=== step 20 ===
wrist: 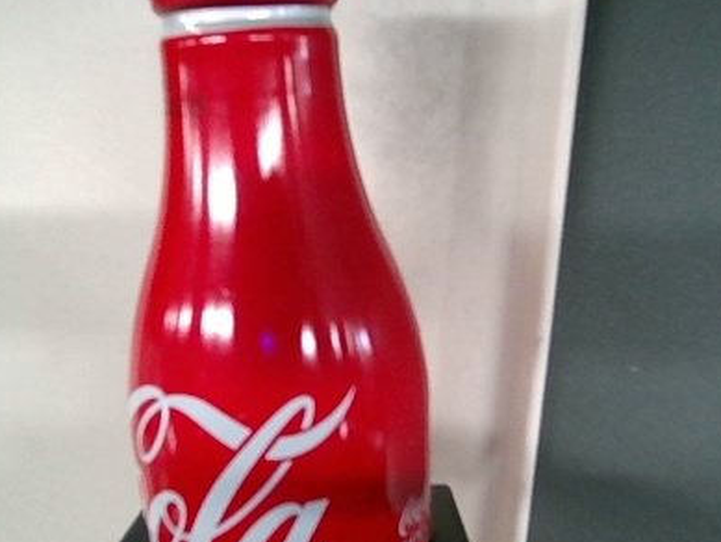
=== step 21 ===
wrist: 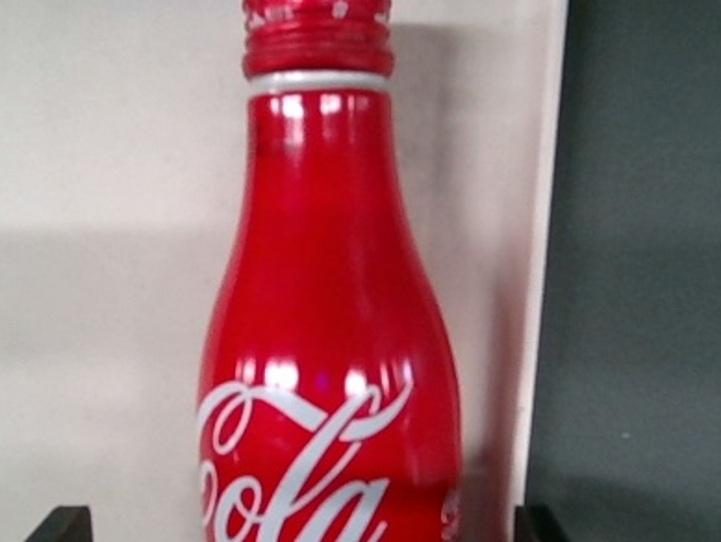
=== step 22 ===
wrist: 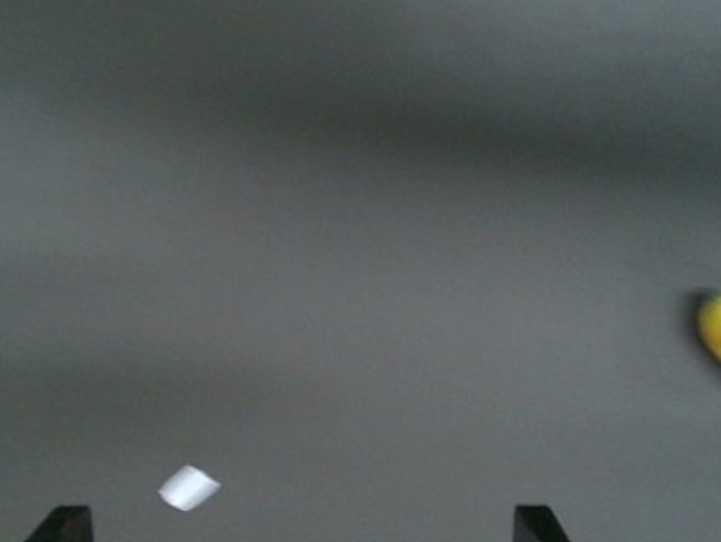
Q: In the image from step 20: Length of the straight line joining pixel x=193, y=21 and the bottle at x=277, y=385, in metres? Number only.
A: 0.050
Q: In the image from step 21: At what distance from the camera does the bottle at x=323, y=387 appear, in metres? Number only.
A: 0.126
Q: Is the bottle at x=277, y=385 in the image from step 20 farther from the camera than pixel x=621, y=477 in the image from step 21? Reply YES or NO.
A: NO
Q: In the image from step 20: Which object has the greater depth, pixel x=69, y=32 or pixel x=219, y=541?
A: pixel x=69, y=32
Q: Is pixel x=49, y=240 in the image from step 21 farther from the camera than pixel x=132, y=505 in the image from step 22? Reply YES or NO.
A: NO
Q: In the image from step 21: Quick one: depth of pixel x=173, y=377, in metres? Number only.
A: 0.175
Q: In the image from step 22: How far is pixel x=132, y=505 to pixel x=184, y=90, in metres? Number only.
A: 0.265
